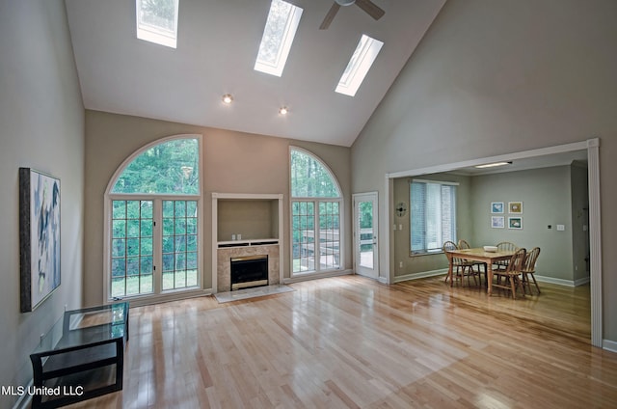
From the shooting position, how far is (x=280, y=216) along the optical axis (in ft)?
20.8

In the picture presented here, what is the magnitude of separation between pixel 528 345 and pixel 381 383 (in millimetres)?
2052

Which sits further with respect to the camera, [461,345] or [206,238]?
[206,238]

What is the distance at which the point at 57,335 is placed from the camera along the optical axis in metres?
3.07

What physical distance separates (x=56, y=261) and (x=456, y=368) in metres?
4.40

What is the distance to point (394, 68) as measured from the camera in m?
5.71

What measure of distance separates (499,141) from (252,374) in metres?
4.57

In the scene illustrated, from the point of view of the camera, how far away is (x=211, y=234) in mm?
5609

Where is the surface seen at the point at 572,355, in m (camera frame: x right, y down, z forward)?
(2.88, 1.65, 3.12)

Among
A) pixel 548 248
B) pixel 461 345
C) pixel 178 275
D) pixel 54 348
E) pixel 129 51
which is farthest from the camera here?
pixel 548 248

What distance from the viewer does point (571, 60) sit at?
3.49m

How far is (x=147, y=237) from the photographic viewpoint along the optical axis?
5.09 m

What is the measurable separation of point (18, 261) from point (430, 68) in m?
6.20

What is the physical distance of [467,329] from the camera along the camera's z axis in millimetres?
3850

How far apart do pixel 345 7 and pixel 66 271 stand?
537 centimetres

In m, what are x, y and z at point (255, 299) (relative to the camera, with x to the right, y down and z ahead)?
(-0.97, 1.76, 5.28)

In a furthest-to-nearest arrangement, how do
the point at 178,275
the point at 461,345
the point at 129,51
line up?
the point at 178,275 → the point at 129,51 → the point at 461,345

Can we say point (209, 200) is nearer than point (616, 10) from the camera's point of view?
No

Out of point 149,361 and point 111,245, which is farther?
point 111,245

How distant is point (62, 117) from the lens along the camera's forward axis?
137 inches

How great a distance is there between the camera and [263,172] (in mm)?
6223

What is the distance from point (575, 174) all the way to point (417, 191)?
3235 mm

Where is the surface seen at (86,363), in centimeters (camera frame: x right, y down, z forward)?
(-202, 144, 259)
